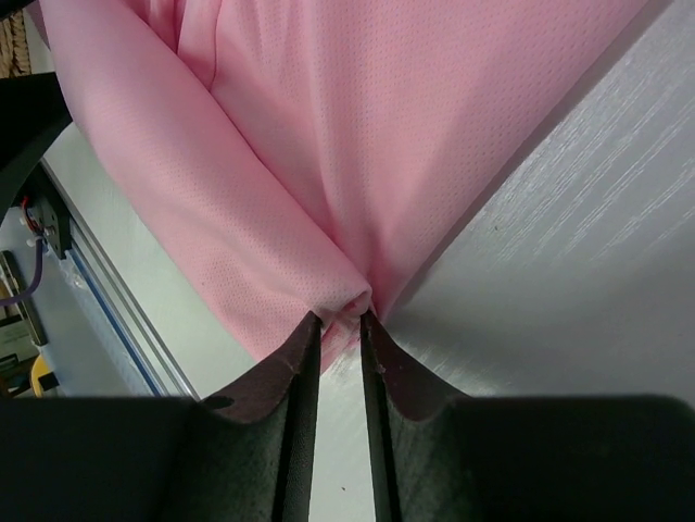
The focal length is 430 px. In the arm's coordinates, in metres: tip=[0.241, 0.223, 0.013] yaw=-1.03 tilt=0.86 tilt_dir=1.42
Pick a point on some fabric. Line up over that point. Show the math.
Fabric: pixel (273, 196)
Going straight down, the gripper lands at: (340, 321)
Gap right in the picture ~ -0.029 m
Gap up in the picture ~ 0.041 m
Picture right, in the arm's axes = (cos(yaw), sin(yaw)) = (cos(-1.03), sin(-1.03)) = (0.515, -0.857)
Picture up, in the arm's axes = (-sin(yaw), cos(yaw)) = (0.857, 0.515)
Move = gap right * picture right + gap up * picture up = -0.029 * (0.515, -0.857) + 0.041 * (0.857, 0.515) = (0.020, 0.046) m
New position = tip + move = (0.241, 0.223) + (0.020, 0.046) = (0.261, 0.269) m
Distance to move = sqrt(0.020**2 + 0.046**2) = 0.050 m
Lined up before moving (within 0.02 m)? 0.050 >= 0.02, so no
